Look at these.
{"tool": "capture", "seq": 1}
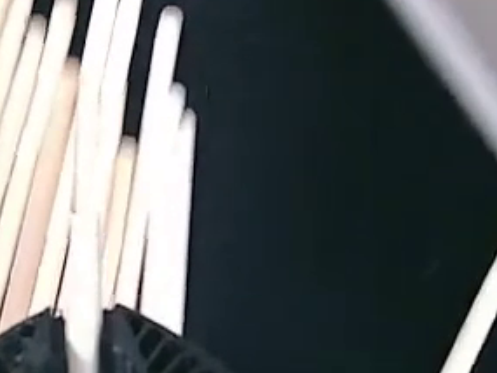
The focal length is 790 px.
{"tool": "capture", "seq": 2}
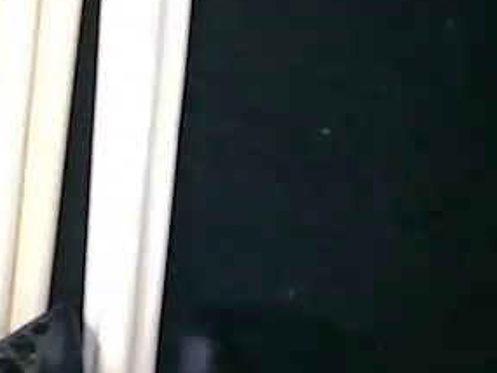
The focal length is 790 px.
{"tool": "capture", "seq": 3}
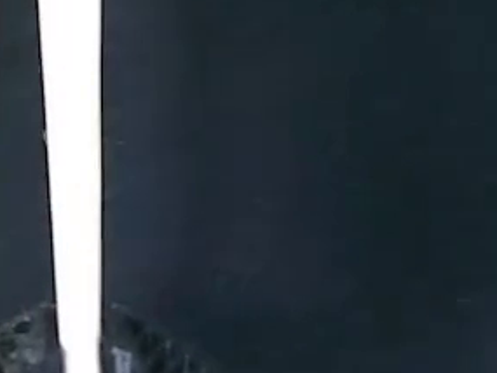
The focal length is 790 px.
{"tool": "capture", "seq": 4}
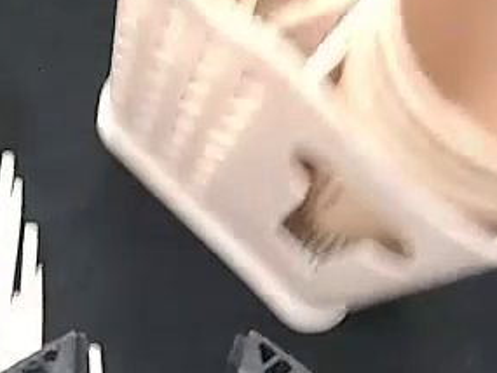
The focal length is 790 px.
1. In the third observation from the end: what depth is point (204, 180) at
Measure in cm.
11.8cm
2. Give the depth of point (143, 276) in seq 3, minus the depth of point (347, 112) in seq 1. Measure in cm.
-3.5cm
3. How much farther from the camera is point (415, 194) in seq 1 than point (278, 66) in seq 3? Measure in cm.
3.3cm
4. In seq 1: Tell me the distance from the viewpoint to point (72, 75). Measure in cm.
18.9cm
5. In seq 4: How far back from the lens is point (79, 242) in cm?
32.9cm
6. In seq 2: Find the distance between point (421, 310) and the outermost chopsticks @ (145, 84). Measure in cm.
5.7cm
